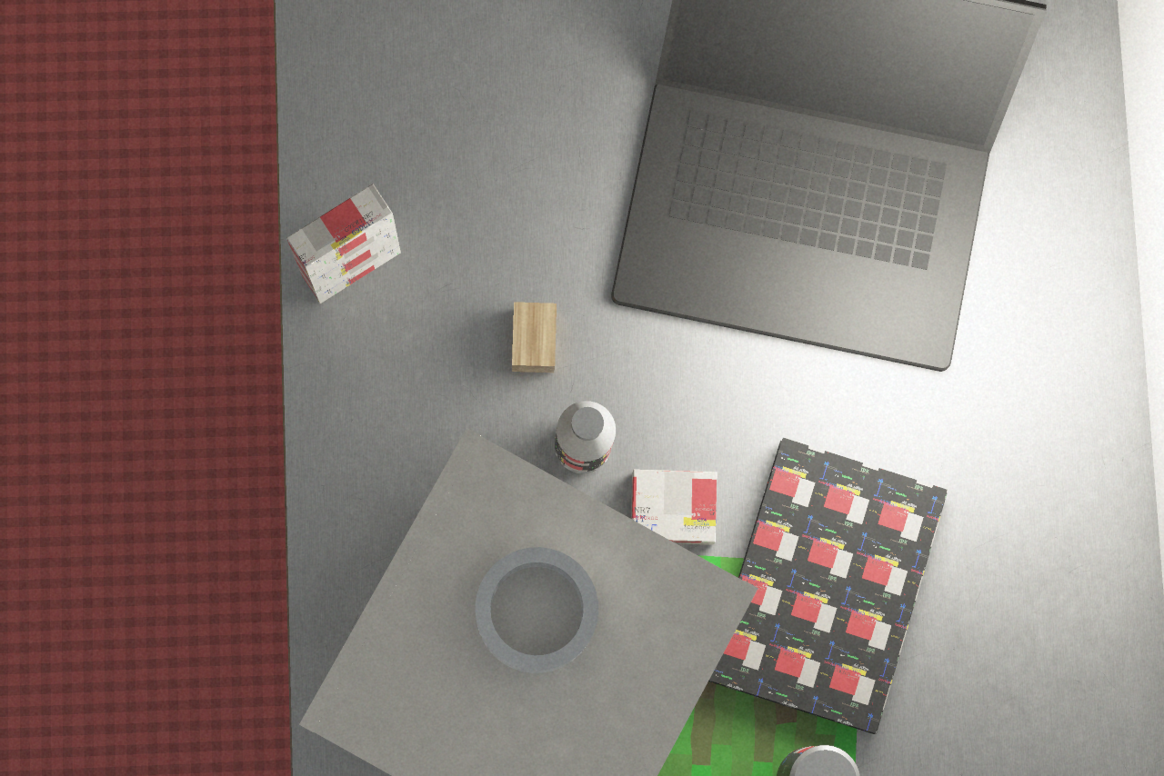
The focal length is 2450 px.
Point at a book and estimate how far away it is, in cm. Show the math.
Pixel: (830, 584)
Endpoints: (791, 707), (866, 463)
Size in pixels = sqrt((866 - 791)**2 + (707 - 463)**2) = 255 px
Physical size ~ 24.9 cm
Depth = focal length * physical size / size in pixels = 2450 * 24.9 / 255 = 239.2 cm
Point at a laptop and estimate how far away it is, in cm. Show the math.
Pixel: (822, 167)
Endpoints: (649, 116), (983, 186)
Size in pixels = sqrt((983 - 649)**2 + (186 - 116)**2) = 341 px
Physical size ~ 34.4 cm
Depth = focal length * physical size / size in pixels = 2450 * 34.4 / 341 = 247.2 cm
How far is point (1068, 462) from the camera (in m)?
2.435
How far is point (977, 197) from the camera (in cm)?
246.2
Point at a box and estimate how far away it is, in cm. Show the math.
Pixel: (676, 504)
Endpoints: (631, 505), (715, 508)
Size in pixels = sqrt((715 - 631)**2 + (508 - 505)**2) = 84 px
Physical size ~ 8.2 cm
Depth = focal length * physical size / size in pixels = 2450 * 8.2 / 84 = 239.2 cm
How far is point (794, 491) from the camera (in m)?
2.398
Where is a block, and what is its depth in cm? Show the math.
Pixel: (534, 337)
Endpoints: (533, 372), (535, 303)
Size in pixels = sqrt((535 - 533)**2 + (372 - 303)**2) = 69 px
Physical size ~ 6.8 cm
Depth = focal length * physical size / size in pixels = 2450 * 6.8 / 69 = 241.4 cm
